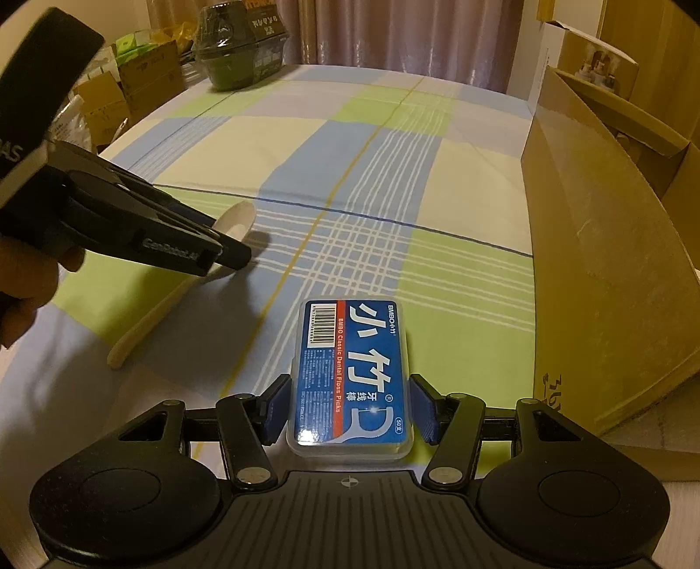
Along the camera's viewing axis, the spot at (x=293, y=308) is 8.2 inches out.
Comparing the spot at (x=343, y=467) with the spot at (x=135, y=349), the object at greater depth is the spot at (x=135, y=349).
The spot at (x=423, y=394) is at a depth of 4.2 inches.
